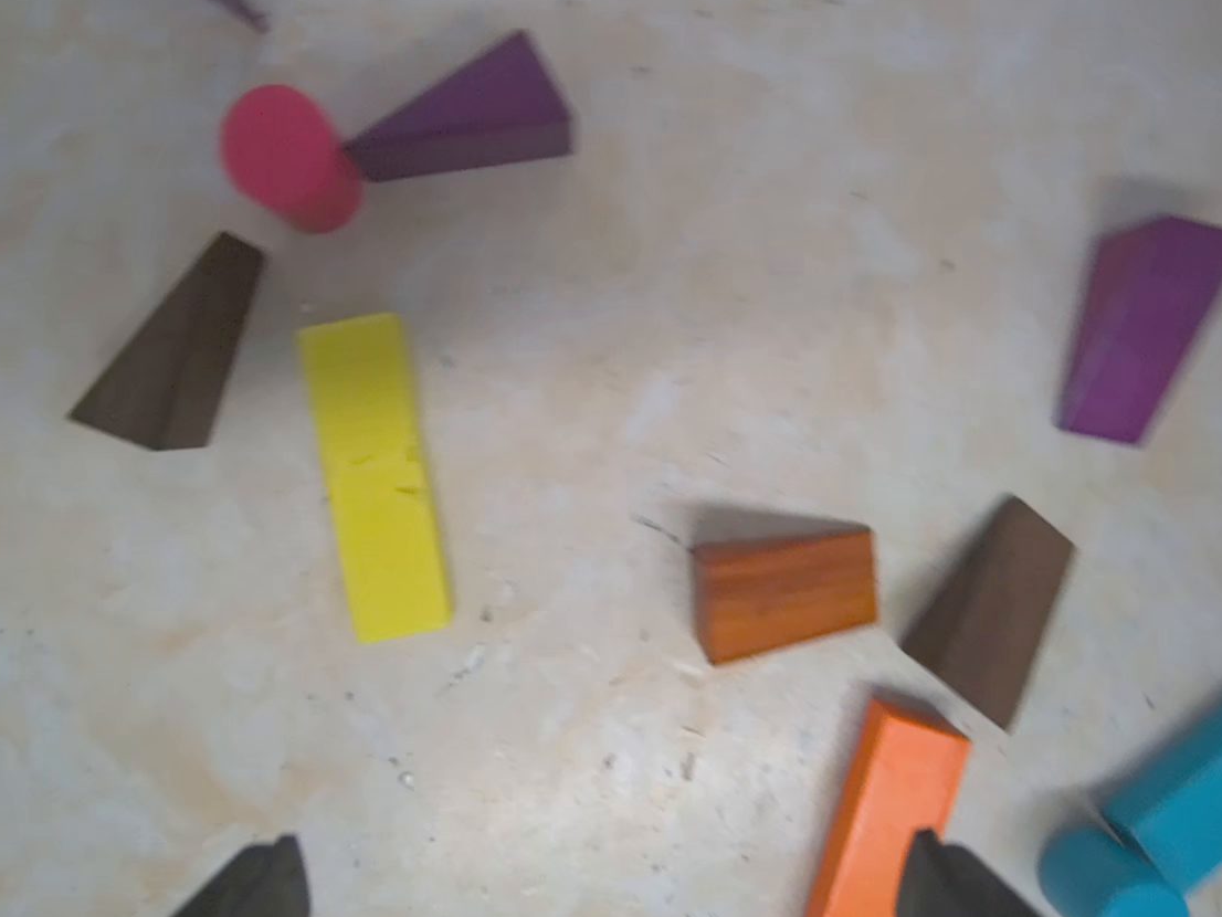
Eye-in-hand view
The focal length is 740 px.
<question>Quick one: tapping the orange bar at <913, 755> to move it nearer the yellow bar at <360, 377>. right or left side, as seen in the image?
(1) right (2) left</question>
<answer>(1)</answer>
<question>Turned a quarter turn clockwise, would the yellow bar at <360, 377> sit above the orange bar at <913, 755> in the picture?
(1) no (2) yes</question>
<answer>(2)</answer>
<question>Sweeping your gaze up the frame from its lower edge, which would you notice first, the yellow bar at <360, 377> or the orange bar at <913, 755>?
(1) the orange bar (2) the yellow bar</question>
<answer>(1)</answer>
